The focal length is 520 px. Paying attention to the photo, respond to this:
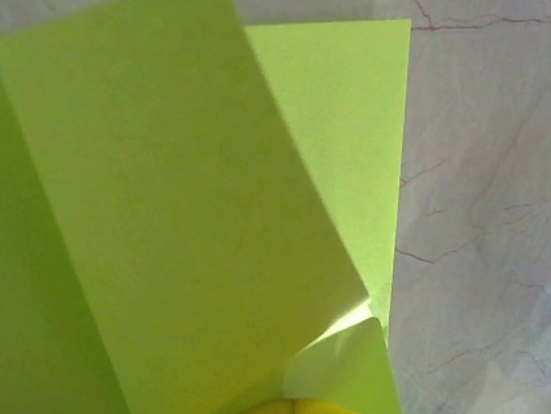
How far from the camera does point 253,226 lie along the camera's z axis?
7.2 cm

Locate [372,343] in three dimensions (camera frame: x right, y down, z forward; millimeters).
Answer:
(20, 28, 103)

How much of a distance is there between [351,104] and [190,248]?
0.038 metres

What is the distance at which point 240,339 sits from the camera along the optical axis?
0.075 meters

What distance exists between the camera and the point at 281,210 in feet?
0.249

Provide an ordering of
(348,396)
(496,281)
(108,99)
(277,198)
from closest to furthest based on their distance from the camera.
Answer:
(108,99)
(277,198)
(348,396)
(496,281)

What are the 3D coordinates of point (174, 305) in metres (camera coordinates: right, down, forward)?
(-0.013, 0.013, 0.067)

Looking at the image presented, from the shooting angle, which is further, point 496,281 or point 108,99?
point 496,281

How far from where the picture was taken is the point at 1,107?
4.9 cm

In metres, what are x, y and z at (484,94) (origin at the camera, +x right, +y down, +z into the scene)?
(0.047, -0.025, 0.117)

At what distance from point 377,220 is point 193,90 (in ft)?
0.163

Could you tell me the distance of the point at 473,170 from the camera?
0.122m

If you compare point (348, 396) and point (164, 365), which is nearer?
point (164, 365)

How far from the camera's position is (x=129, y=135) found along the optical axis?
0.187 feet

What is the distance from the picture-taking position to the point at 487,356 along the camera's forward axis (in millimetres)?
157

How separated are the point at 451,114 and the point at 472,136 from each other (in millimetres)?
12

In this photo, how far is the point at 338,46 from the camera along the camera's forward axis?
0.080 metres

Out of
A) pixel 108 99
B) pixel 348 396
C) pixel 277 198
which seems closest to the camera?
pixel 108 99

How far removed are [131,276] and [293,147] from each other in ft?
0.099

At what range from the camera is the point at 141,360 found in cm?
6.6

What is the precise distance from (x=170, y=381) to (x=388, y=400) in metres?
0.061

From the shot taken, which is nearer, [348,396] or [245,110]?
[245,110]
